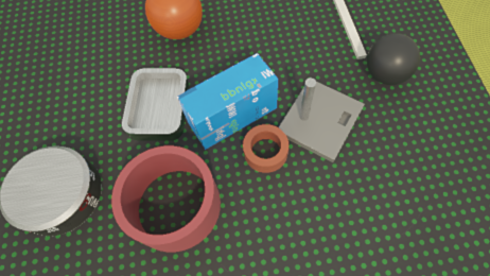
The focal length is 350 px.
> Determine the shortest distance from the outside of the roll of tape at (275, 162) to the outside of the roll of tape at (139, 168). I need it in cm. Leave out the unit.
4
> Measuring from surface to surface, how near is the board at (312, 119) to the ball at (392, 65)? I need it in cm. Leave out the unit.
3
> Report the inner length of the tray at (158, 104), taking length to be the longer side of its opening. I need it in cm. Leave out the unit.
7
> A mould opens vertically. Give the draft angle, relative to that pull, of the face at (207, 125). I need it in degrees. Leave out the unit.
0
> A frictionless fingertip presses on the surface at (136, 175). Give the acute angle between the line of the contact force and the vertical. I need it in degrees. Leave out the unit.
90
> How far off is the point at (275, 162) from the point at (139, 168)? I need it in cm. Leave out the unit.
13
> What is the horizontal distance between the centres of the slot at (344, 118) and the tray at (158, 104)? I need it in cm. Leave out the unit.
21
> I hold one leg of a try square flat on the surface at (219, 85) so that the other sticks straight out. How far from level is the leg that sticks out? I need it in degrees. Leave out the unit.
90
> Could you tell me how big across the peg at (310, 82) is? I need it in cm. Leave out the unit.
1
